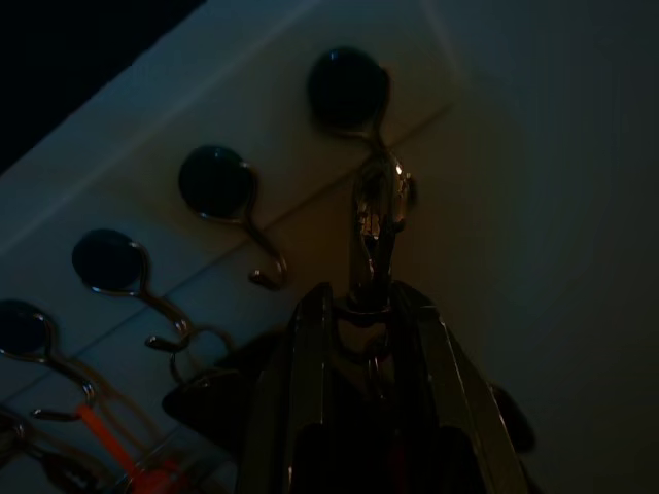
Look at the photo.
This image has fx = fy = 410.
Question: Distance of the hook @ (348,91) from the lens? Write 'NOT_FOUND' for anything that's not in the picture.
Answer: 106 millimetres.

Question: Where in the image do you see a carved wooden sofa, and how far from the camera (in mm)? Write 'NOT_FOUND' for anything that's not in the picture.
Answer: NOT_FOUND

Question: Please report the distance between the lens and the point at (88,197).
Answer: 115 millimetres.

